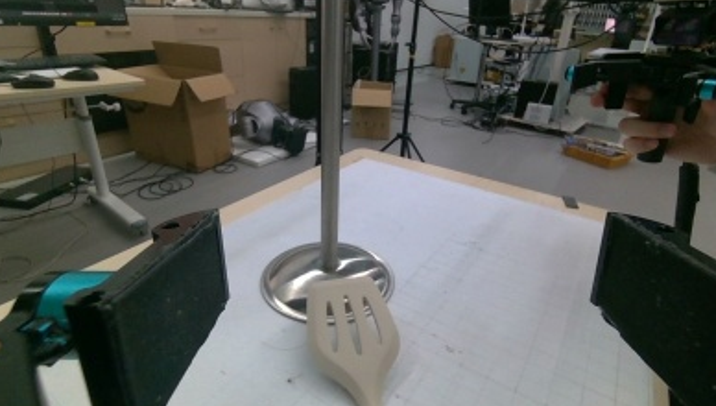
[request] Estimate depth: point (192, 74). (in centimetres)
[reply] Approximately 234.7cm.
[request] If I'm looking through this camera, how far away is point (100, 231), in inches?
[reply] Roughly 67.6in from the viewpoint.
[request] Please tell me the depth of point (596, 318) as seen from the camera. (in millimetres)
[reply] 409mm.
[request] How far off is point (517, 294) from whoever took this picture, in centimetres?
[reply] Point (517, 294) sits about 44.2cm away.
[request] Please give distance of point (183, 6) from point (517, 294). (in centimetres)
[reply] Estimated: 279.7cm.
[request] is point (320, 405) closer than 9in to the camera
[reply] nope
